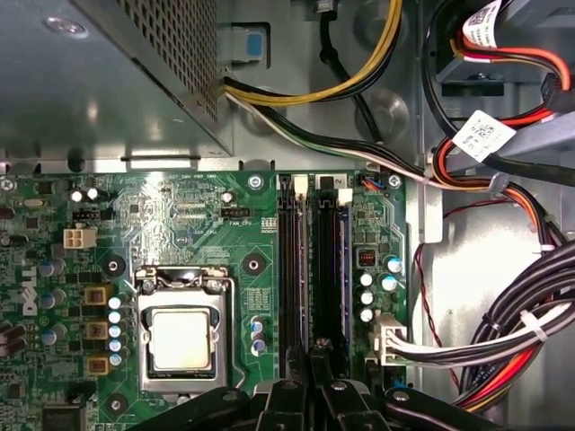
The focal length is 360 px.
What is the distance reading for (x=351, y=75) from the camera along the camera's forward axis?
0.645 ft

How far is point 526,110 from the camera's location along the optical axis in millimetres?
190

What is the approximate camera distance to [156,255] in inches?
7.40

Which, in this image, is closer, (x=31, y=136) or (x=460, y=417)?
(x=460, y=417)

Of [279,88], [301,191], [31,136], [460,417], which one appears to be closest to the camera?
[460,417]

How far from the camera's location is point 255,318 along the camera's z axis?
0.187m

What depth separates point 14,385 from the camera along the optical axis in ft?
0.620

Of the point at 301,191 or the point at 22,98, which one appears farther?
the point at 301,191

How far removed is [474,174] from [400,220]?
0.042m

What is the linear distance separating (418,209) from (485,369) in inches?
3.36

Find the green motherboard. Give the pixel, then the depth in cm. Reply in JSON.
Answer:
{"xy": [181, 216], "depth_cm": 18.8}

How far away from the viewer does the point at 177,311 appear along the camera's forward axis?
183 mm

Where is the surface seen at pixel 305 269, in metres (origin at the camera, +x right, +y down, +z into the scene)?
(0.010, 0.025, 0.183)

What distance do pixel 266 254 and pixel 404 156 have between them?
92 mm

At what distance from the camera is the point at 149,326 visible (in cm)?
18.4

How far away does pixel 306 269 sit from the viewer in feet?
0.601

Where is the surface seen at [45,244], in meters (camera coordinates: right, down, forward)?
(-0.129, 0.013, 0.189)

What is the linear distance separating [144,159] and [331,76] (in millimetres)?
112
